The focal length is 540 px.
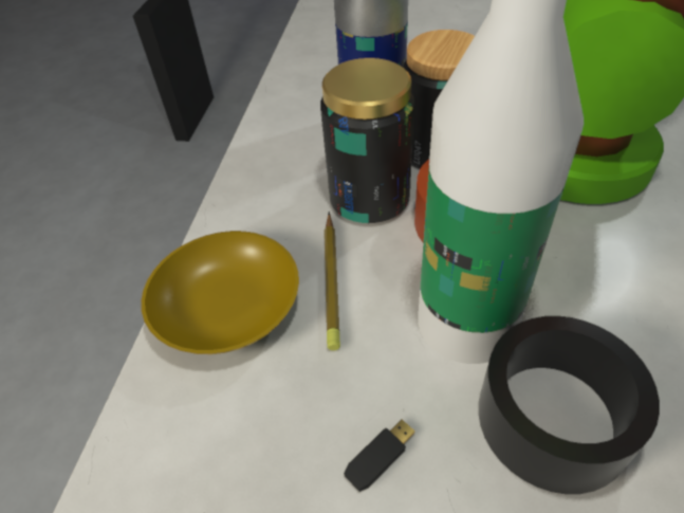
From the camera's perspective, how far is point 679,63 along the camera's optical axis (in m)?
0.39

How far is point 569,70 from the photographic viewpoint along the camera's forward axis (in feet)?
0.81

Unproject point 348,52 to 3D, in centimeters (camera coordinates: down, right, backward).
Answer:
(-19.3, 0.6, -50.7)

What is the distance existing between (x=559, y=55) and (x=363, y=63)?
226 mm

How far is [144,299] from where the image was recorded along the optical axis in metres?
0.41

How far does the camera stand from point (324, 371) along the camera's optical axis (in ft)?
1.29

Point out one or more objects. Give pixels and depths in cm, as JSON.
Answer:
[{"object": "plug", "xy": [377, 456], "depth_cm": 34.2}, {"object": "pencil", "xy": [331, 287], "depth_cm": 43.4}, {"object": "bowl", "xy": [220, 292], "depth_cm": 44.4}]

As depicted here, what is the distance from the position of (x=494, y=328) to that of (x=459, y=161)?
0.450 ft

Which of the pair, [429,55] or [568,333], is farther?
[429,55]

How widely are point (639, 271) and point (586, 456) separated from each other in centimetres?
20.7

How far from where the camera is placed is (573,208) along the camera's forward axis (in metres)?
0.49

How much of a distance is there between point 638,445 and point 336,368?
7.73 inches

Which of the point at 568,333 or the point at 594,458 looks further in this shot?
the point at 568,333

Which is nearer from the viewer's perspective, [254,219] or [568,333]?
[568,333]

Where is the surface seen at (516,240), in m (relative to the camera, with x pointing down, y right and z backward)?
(-0.009, 0.096, -0.295)

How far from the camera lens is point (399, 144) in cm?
43.2

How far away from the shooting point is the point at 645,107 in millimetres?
421

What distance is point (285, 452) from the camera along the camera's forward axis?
0.35 metres
